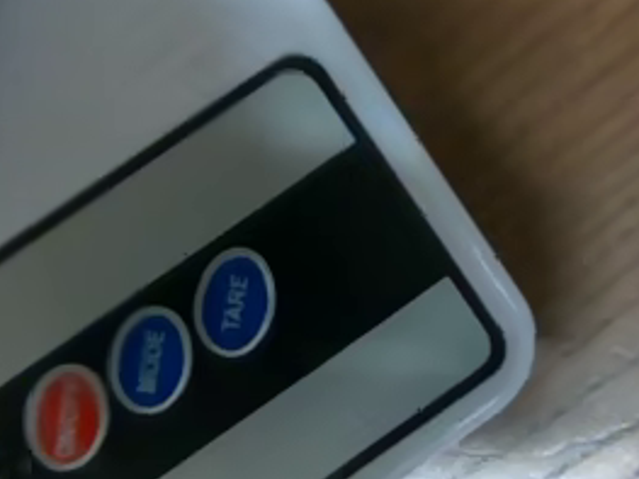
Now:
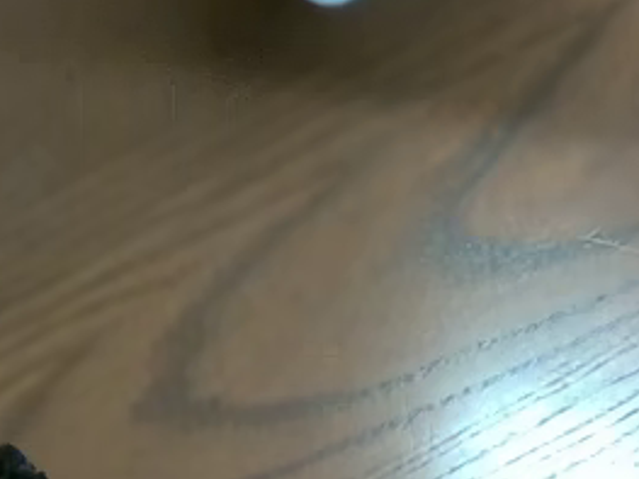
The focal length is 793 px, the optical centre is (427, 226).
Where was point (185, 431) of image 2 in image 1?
out of view
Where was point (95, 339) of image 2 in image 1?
out of view
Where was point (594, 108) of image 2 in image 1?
out of view
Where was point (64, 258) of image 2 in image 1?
out of view
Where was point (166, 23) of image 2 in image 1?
out of view
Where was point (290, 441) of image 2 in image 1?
out of view
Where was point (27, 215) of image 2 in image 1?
out of view
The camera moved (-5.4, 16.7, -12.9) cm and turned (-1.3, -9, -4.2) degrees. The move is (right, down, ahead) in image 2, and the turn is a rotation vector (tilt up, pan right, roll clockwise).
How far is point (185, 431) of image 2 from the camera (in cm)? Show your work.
Match in image 1: out of view, so can't triangulate
Estimated depth ≈ 28.4 cm
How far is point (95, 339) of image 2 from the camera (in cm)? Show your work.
Match in image 1: out of view, so can't triangulate
Estimated depth ≈ 28.4 cm
